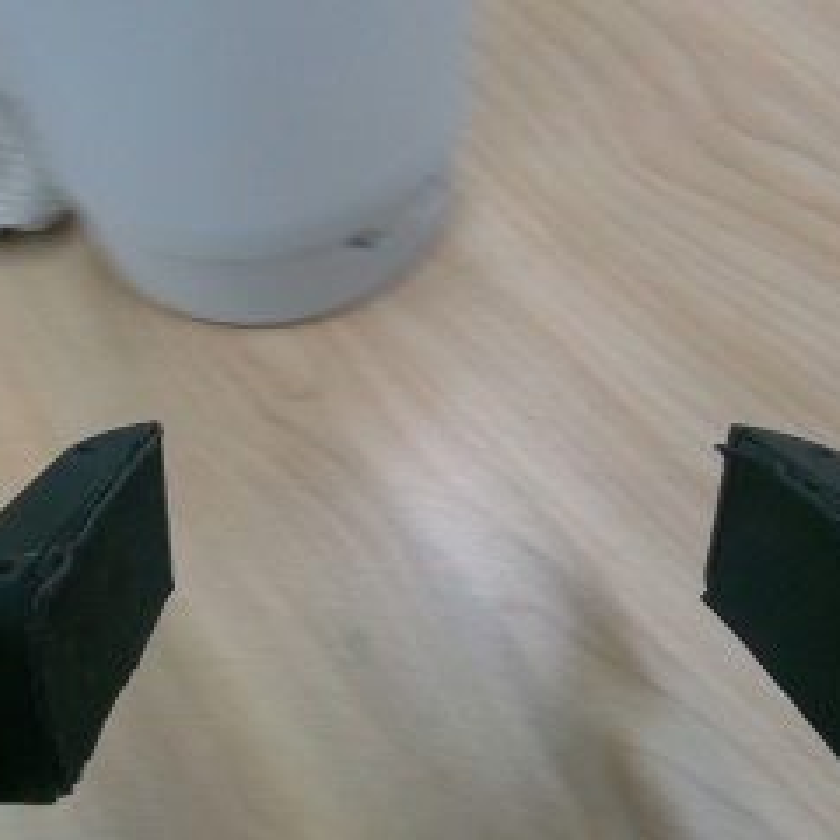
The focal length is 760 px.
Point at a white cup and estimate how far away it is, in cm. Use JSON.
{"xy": [246, 120], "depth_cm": 11.1}
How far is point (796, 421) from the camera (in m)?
0.14
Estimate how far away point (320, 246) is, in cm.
13.8
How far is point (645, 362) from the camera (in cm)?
15.2
